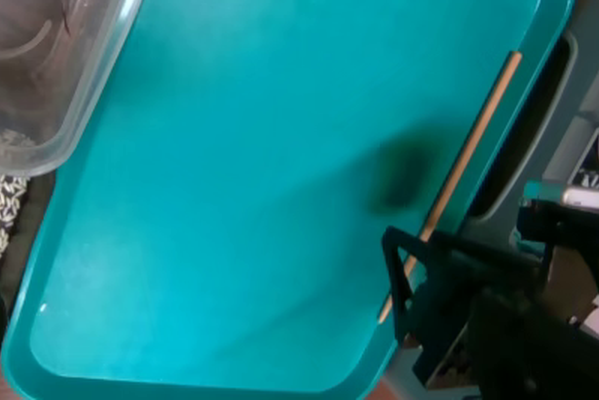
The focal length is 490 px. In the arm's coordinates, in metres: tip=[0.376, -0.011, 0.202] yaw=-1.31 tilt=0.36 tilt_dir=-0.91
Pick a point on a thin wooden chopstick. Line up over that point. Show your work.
Thin wooden chopstick: at (514, 59)
Going straight down, the gripper lands at: (119, 81)
Gap right in the picture ≈ 0.287 m
Gap up in the picture ≈ 0.001 m
Picture right, in the arm's axes = (cos(yaw), sin(yaw)) = (cos(-1.31), sin(-1.31)) = (0.258, -0.966)
Picture up, in the arm's axes = (-sin(yaw), cos(yaw)) = (0.966, 0.258)
Move = gap right × picture right + gap up × picture up = 0.287 × (0.258, -0.966) + 0.001 × (0.966, 0.258) = (0.075, -0.277) m
Goal = tip + move = (0.376, -0.011) + (0.075, -0.277) = (0.451, -0.288) m
Length of the move = √(0.075² + (-0.277)²) = 0.287 m
Lined up already (within 0.02 m)? 0.287 ≥ 0.02, so no
